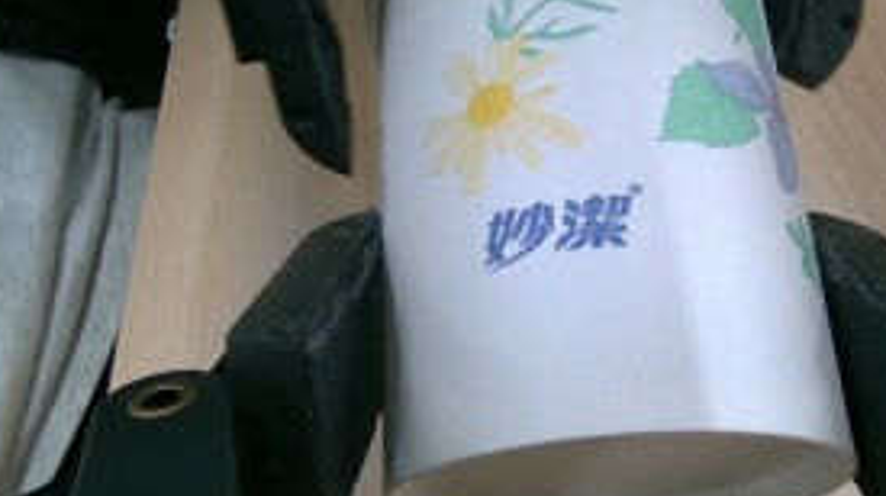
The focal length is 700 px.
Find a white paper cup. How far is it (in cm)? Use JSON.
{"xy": [613, 407], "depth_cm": 6.2}
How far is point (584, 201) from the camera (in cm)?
6.9
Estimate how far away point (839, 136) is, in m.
0.217
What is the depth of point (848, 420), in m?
0.077
